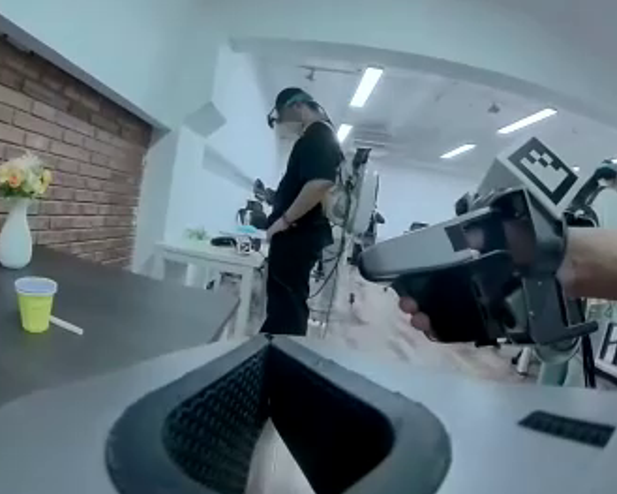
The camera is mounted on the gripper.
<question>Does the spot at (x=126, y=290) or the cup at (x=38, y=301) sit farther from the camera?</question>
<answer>The spot at (x=126, y=290).</answer>
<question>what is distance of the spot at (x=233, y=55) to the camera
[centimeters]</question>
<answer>About 164.5 centimeters.</answer>
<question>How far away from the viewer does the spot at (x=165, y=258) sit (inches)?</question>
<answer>About 56.5 inches.</answer>
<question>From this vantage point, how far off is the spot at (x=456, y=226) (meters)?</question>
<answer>About 0.196 meters.</answer>
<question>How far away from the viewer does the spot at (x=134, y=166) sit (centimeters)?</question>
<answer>About 136.2 centimeters.</answer>
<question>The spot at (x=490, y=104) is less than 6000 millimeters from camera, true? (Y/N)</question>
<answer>Y.</answer>
